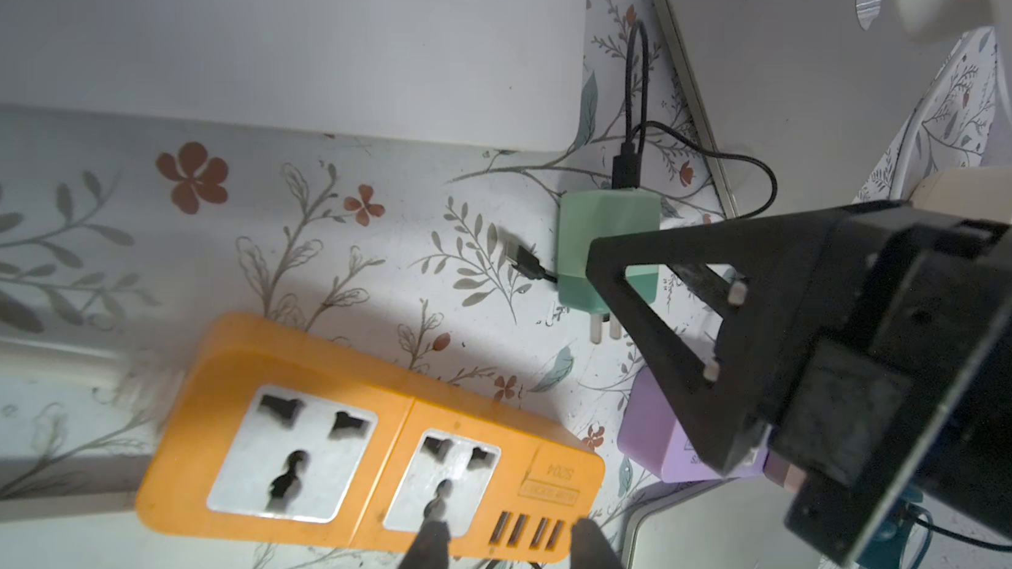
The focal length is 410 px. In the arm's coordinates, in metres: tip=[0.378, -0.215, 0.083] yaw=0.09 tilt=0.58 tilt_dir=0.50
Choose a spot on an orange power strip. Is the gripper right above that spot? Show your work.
Orange power strip: at (366, 434)
Going straight down, the gripper lands at: (445, 440)
Gap right in the image ≈ -0.023 m
Gap up in the image ≈ 0.009 m
Image right, in the arm's axes = (cos(yaw), sin(yaw)) = (cos(0.09), sin(0.09)) = (0.996, 0.090)
Image up, in the arm's axes = (-sin(yaw), cos(yaw)) = (-0.090, 0.996)
Move = gap right × image right + gap up × image up = -0.023 × (0.996, 0.090) + 0.009 × (-0.090, 0.996) = (-0.024, 0.007) m
Target = tip + move = (0.378, -0.215) + (-0.024, 0.007) = (0.354, -0.208) m
Distance to move = √((-0.024)² + 0.007²) = 0.025 m
Lined up (within 0.02 m)? 0.025 ≥ 0.02, so no
